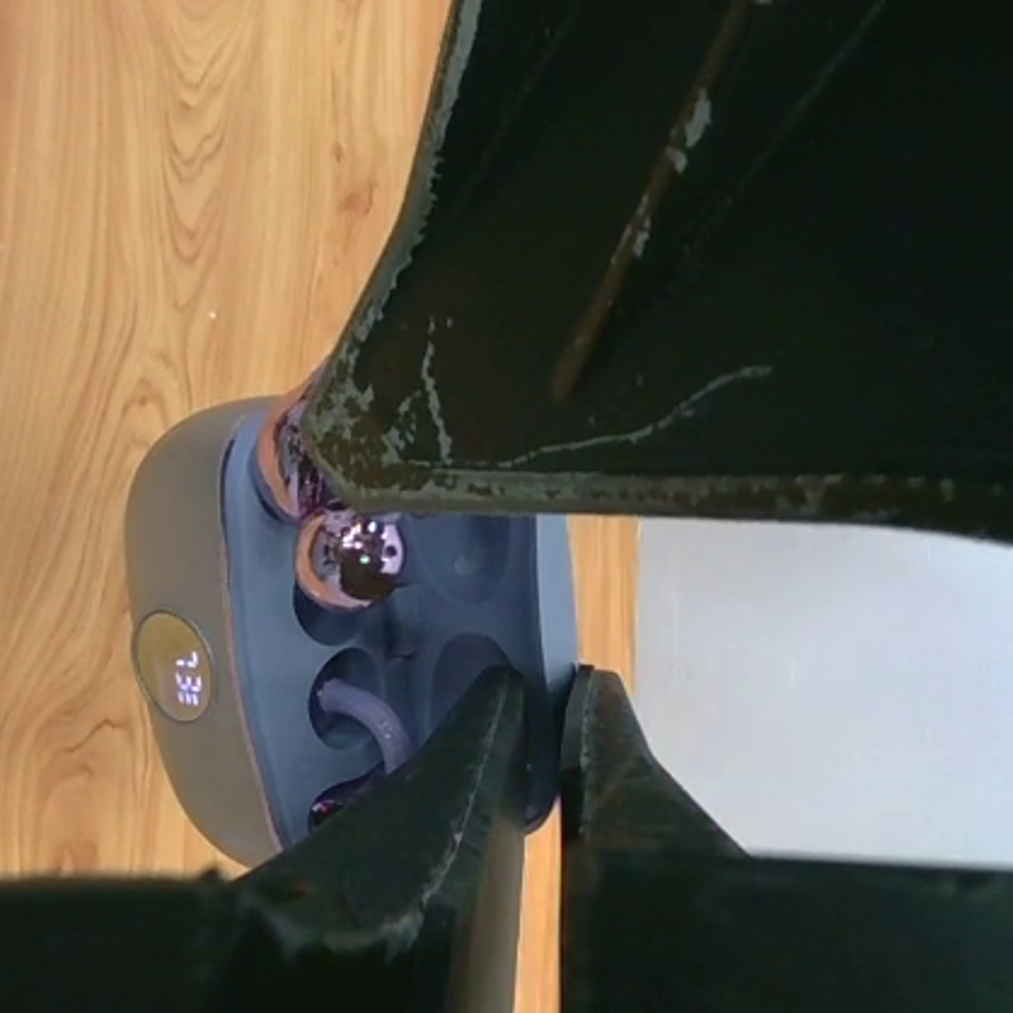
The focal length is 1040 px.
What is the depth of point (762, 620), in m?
0.583
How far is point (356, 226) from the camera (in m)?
0.444
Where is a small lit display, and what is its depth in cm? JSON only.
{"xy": [170, 670], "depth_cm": 13.2}
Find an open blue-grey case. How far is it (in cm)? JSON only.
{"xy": [201, 569], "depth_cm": 12.4}
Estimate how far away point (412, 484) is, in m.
0.101
